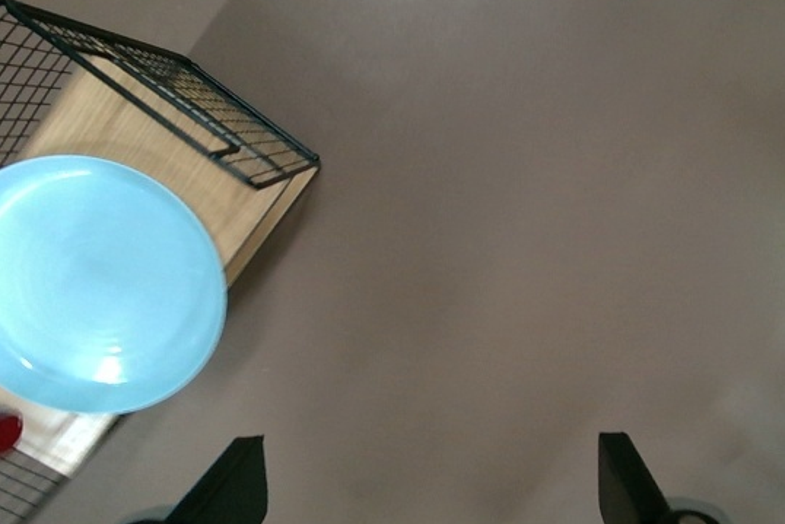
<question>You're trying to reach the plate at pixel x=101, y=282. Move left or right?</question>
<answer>Left.</answer>
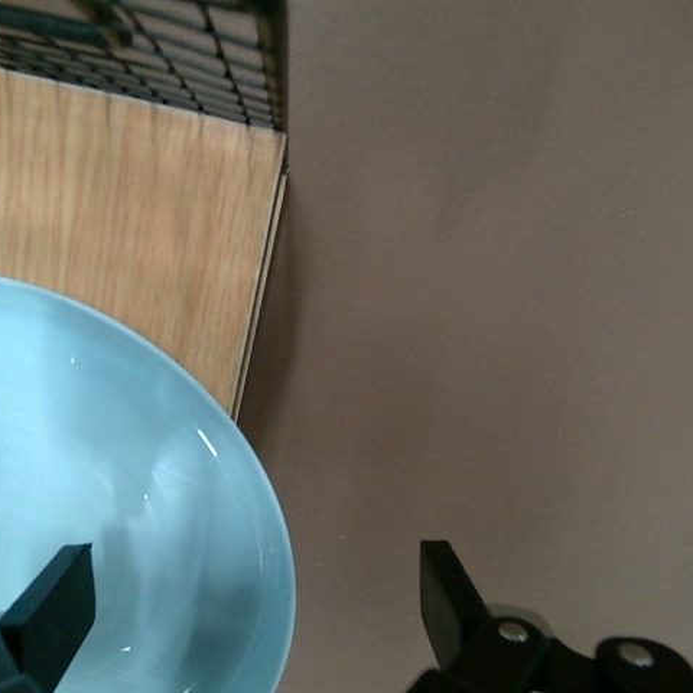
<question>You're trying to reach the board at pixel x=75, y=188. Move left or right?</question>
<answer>Left.</answer>
